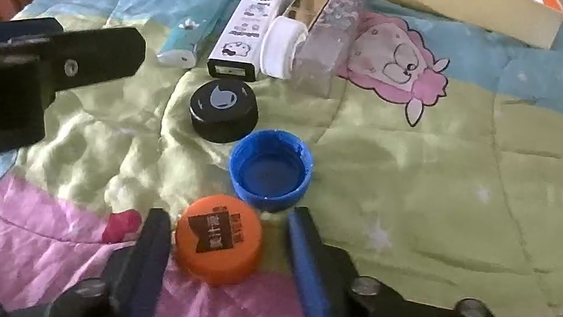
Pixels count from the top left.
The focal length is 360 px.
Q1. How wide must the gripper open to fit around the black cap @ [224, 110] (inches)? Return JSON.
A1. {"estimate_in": 1}

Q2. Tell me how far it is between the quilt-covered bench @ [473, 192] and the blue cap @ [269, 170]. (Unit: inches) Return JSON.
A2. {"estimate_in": 3}

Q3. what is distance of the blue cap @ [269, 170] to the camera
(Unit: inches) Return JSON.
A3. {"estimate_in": 6}

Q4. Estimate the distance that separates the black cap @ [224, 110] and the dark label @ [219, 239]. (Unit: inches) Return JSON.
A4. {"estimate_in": 2}

